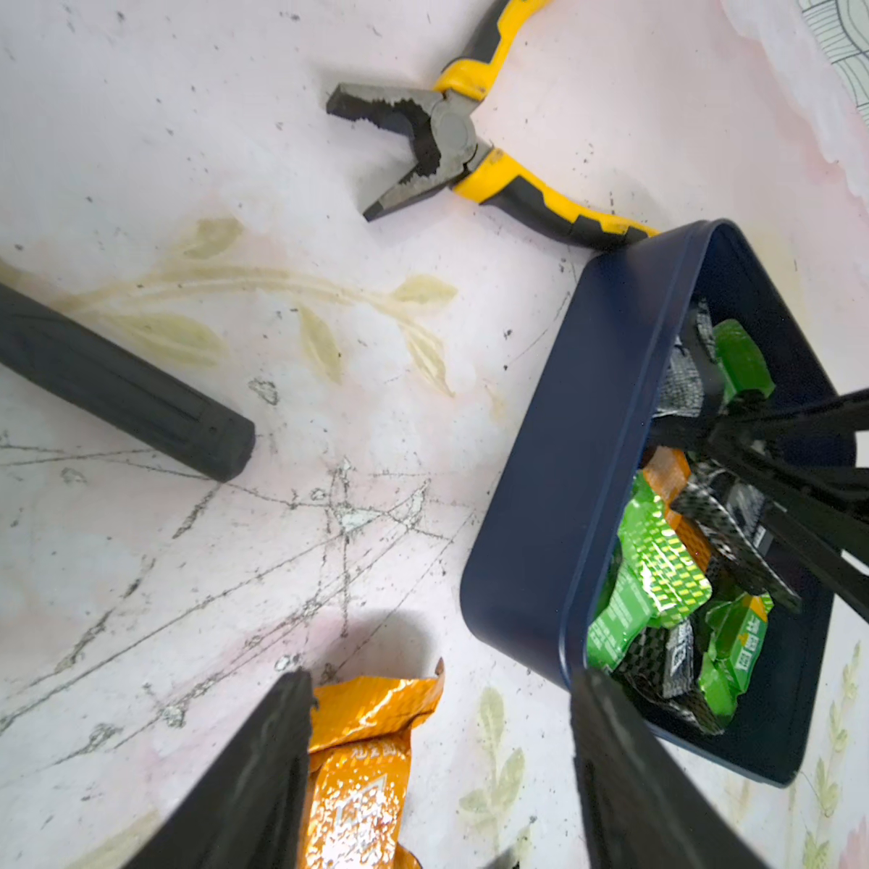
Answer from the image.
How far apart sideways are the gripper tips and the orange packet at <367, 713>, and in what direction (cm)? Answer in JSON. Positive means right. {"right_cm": -2.3}
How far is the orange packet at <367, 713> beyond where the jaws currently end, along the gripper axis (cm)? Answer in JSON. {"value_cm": 3.4}
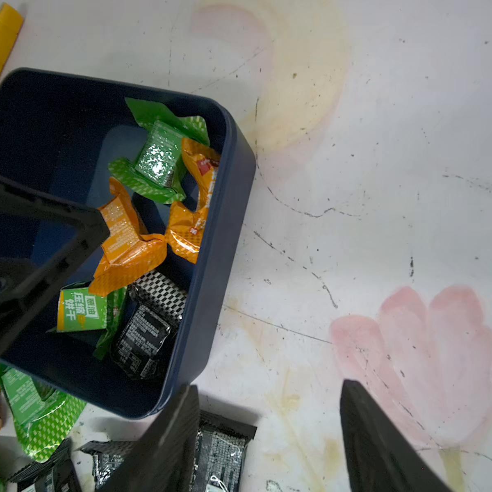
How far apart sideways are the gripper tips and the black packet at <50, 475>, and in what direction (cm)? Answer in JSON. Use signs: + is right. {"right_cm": -17.0}
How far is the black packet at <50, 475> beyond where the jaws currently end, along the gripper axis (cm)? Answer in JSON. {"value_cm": 5.3}
